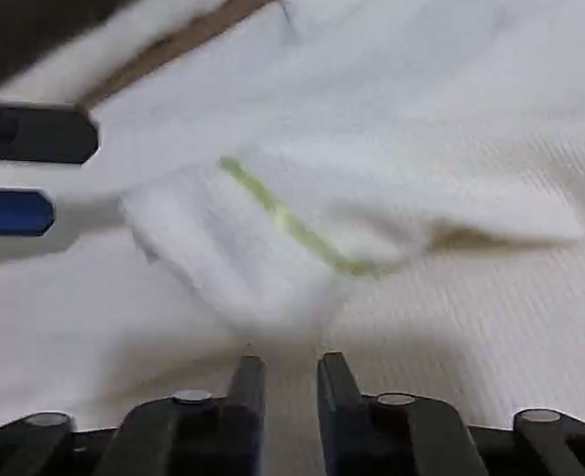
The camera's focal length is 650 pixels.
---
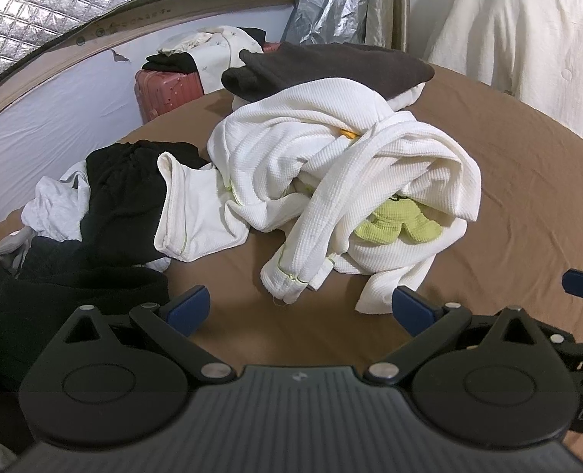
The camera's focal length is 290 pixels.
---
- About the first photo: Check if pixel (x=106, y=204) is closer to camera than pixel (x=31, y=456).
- no
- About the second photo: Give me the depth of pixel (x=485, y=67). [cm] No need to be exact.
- approximately 72 cm
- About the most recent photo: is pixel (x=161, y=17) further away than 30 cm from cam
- yes
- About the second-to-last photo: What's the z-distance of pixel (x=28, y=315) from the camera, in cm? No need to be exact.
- approximately 25 cm
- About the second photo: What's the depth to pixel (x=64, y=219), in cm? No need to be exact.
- approximately 31 cm
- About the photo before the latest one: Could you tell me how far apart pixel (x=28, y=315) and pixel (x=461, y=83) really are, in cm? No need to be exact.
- approximately 19 cm
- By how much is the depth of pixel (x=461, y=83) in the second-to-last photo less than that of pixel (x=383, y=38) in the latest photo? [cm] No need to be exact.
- 77 cm
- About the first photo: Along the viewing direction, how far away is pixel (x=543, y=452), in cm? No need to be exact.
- approximately 8 cm
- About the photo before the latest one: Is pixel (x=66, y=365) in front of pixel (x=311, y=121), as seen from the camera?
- yes
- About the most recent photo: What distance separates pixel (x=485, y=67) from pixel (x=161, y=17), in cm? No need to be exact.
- approximately 111 cm
